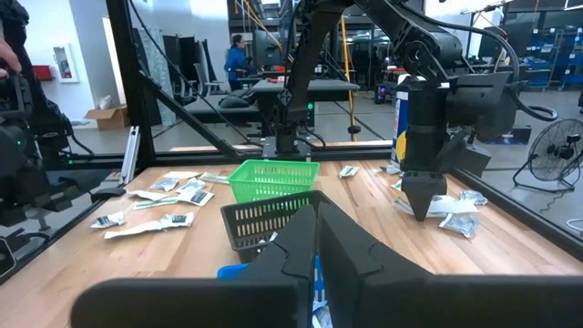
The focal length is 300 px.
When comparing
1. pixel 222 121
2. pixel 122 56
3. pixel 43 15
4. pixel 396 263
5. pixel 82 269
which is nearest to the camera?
pixel 396 263

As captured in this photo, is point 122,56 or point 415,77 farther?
point 122,56

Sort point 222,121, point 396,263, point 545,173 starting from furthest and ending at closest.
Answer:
point 545,173 → point 222,121 → point 396,263

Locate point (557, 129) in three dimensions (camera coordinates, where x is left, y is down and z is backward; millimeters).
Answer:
(-1774, -235, -1943)

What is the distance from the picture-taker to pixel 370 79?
3.996 meters

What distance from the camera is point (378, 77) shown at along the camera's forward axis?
399.2 centimetres

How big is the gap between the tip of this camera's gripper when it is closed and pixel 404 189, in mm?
343

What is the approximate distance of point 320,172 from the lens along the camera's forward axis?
0.693m

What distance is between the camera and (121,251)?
0.419 m

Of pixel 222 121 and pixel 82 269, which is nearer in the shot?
pixel 82 269

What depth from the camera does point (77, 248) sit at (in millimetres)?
429

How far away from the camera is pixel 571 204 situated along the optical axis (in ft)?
5.987

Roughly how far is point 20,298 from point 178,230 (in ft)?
0.635

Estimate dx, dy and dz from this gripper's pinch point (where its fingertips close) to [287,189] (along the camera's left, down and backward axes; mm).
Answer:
(16, 23, -392)

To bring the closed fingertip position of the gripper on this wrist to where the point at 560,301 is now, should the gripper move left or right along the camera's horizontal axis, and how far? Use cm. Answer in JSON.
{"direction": "right", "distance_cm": 2.1}

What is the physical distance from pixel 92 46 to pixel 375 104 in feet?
12.343

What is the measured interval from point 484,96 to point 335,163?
42.4cm

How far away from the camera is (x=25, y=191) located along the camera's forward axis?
1.324 feet

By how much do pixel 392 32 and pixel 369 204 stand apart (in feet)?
0.943

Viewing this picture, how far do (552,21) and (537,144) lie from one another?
281.6 cm

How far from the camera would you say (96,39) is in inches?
149.43

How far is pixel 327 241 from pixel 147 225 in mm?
473

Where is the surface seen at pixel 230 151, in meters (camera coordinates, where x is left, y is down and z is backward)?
(0.155, -0.035, -0.769)

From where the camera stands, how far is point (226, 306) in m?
0.035

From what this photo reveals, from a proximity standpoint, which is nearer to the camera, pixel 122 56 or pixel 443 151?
pixel 443 151

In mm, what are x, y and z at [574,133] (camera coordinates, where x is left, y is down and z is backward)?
(-1874, -209, -1929)

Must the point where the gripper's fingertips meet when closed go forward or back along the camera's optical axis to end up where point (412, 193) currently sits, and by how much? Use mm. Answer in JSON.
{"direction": "forward", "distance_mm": 306}
